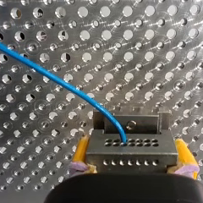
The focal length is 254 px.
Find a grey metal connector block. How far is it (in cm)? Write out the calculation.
Location: (130, 150)
Edges: (88, 142), (174, 142)
Size in the image = 174 − 88 = 86 px
True size ≈ 4.1 cm
Depth = focal length × true size ÷ size in the image = 254 × 4.1 ÷ 86 = 12.1 cm
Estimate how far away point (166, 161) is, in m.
0.11
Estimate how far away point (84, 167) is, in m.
0.11
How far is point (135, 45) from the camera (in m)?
0.24
